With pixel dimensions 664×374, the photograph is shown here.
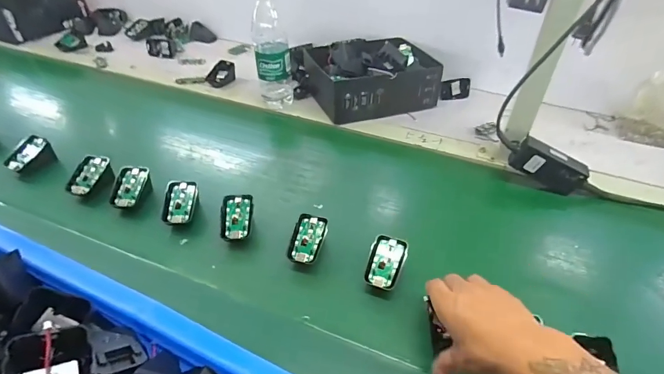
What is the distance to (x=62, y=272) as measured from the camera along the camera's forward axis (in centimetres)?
32.0

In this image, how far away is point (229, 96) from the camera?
0.857m

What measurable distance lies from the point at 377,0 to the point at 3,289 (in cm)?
103.6

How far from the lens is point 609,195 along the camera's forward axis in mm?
586

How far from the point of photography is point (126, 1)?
1180 millimetres

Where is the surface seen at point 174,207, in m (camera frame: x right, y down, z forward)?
(-0.227, 0.031, 0.558)

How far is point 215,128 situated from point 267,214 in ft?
0.880

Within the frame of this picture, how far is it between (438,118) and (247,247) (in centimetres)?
47.0

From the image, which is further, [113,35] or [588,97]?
[113,35]

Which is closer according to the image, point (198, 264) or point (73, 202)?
point (198, 264)

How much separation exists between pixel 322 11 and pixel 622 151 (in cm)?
83.8

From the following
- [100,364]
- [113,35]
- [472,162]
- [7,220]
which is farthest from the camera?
[113,35]

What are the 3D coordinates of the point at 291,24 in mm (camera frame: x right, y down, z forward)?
(-114, -477, 1138)

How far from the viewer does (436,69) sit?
762mm

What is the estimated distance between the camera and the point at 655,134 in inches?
27.08

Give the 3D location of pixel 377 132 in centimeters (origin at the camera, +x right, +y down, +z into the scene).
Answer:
(9.1, -10.6, 73.7)

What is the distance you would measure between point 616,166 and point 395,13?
0.689 meters

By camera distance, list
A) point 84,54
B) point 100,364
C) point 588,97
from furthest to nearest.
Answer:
point 84,54 > point 588,97 > point 100,364

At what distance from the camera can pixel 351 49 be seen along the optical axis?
2.705 feet

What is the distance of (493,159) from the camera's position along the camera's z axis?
26.11 inches

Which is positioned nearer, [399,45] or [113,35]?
[399,45]

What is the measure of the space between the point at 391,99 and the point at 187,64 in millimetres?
550

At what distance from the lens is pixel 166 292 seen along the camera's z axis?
0.448 metres
